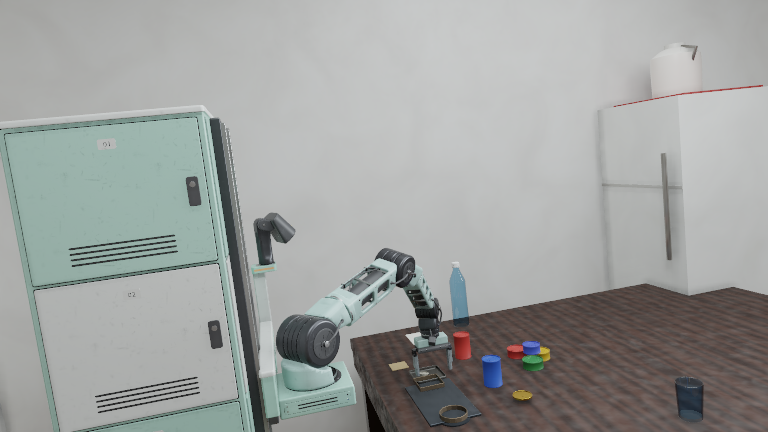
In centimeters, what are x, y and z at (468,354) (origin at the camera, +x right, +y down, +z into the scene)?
(32.0, 52.5, 200.2)

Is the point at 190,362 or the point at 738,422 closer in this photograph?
the point at 190,362

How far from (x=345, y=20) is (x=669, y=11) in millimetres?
1840

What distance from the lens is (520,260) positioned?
287.8 centimetres

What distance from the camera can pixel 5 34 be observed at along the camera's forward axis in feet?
7.380

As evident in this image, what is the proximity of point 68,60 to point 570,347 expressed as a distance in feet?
7.920

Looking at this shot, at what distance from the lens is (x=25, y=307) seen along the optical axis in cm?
235.0

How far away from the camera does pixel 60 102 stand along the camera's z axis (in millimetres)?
2317

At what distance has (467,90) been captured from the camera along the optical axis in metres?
2.732

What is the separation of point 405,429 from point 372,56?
5.814ft

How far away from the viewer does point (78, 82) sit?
2326mm

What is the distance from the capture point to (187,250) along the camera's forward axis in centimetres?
107.5

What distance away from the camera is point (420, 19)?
2647mm

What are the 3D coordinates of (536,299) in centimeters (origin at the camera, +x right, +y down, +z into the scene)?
(84.2, 46.1, 291.9)

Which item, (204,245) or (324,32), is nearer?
(204,245)

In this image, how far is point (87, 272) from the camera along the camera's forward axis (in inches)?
40.81

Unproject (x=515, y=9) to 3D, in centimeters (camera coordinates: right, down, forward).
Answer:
(68.6, -107.7, 275.6)

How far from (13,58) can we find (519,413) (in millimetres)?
2453

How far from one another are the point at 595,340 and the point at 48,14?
2645 millimetres

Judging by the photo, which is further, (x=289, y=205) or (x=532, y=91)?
(x=532, y=91)

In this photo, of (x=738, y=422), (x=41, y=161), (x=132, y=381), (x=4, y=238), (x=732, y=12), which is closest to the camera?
(x=41, y=161)

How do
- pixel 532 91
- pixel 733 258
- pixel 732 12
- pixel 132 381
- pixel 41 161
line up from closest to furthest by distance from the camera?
pixel 41 161 → pixel 132 381 → pixel 733 258 → pixel 532 91 → pixel 732 12

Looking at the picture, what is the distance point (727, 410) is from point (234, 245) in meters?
1.379
